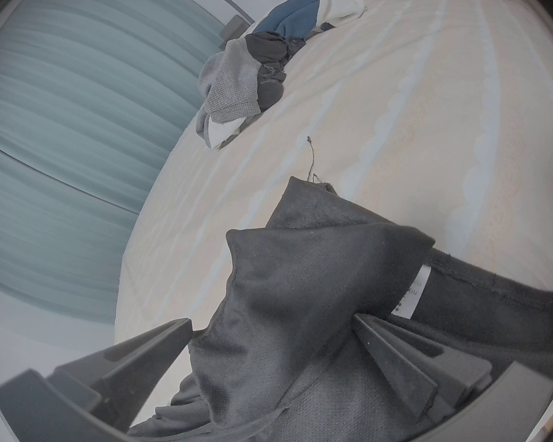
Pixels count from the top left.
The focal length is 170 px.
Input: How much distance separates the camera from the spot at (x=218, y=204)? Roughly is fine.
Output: 0.24 m
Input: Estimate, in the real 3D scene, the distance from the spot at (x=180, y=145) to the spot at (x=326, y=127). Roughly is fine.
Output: 0.85 m
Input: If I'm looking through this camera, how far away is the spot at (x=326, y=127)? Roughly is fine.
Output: 0.16 m
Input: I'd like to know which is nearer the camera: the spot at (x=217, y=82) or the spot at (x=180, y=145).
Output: The spot at (x=217, y=82)
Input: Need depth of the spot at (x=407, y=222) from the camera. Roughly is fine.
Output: 0.09 m
